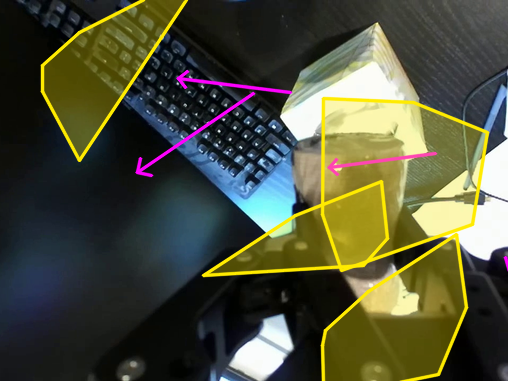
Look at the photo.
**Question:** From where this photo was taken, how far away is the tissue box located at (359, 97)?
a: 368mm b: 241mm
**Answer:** a

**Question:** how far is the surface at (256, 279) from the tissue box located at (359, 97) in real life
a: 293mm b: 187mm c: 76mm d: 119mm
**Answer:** a

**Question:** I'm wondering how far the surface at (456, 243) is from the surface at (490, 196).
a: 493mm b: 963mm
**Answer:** a

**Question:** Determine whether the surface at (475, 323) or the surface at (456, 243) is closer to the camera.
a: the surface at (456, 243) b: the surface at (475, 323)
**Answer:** b

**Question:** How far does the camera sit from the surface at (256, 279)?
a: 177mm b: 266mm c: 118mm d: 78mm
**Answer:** c

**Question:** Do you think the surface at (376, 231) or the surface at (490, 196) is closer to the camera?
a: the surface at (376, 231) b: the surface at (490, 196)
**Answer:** a

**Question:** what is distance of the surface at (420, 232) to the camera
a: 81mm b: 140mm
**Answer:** b

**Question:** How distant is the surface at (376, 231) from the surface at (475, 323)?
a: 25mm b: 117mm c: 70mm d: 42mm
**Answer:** c

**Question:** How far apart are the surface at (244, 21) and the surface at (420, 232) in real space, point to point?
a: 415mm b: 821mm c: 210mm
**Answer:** a

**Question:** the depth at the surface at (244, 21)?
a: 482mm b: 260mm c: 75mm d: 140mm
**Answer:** a

